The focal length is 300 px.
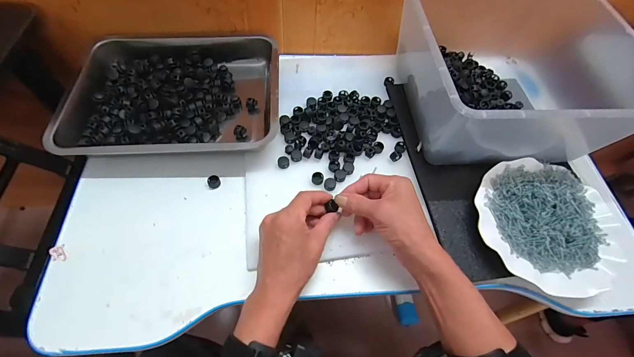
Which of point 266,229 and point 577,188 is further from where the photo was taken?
point 577,188

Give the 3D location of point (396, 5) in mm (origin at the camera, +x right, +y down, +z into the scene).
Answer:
(138, -300, 526)

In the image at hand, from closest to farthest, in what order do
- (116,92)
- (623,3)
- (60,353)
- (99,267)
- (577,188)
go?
(60,353) < (99,267) < (577,188) < (116,92) < (623,3)

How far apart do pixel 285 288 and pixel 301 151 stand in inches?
8.12

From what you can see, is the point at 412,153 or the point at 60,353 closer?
the point at 60,353

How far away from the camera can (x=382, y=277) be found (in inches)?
15.45

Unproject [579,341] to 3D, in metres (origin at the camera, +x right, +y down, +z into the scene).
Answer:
(0.802, 0.497, 0.928)

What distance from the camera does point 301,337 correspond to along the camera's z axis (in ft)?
2.881

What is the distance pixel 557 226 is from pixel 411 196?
0.671 feet

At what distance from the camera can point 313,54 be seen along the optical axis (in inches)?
23.42

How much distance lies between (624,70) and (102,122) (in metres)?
0.782

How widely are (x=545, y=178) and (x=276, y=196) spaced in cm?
37.8

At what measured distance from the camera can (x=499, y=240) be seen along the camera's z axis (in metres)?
0.394

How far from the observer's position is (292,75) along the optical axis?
542mm

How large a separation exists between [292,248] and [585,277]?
36.4cm

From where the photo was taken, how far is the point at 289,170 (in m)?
0.445

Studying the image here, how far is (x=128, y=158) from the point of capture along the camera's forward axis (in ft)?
1.467

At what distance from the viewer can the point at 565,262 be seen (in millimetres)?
384

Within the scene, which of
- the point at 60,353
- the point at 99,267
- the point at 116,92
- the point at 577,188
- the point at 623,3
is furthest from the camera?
the point at 623,3

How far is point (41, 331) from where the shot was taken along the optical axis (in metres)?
0.337

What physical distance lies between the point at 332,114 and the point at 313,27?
6.90 inches

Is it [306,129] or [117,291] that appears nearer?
[117,291]

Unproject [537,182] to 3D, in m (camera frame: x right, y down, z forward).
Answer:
(0.302, 0.006, 0.418)
